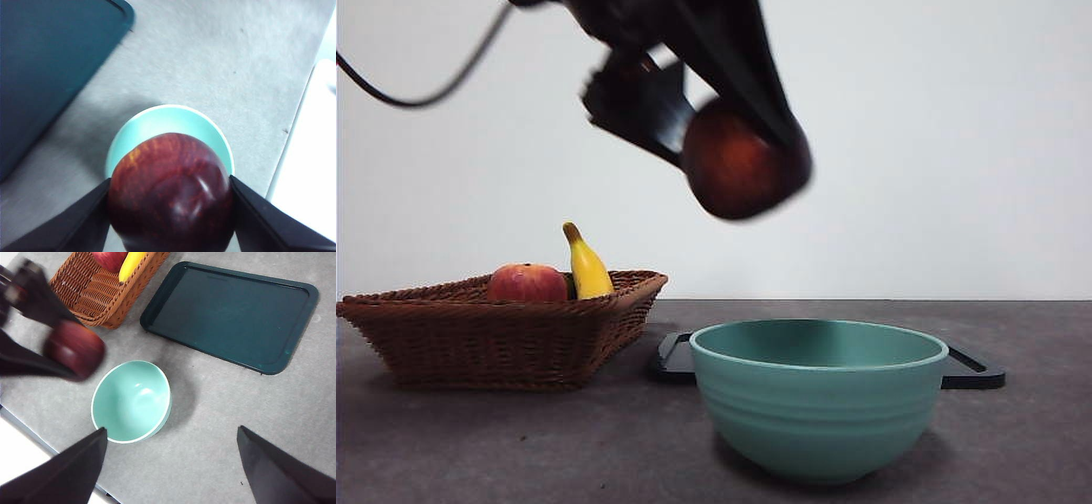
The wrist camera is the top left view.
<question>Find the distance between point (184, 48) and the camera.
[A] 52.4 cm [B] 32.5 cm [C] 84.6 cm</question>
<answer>B</answer>
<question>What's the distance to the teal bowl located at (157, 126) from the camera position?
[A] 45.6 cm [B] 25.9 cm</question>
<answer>B</answer>
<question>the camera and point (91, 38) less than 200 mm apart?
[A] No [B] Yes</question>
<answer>A</answer>
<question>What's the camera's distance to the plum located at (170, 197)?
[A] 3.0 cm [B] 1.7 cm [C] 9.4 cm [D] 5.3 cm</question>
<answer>C</answer>
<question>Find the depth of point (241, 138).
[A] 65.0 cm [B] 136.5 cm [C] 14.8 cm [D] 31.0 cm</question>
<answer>D</answer>
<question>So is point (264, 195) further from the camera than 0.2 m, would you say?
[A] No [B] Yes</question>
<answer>B</answer>
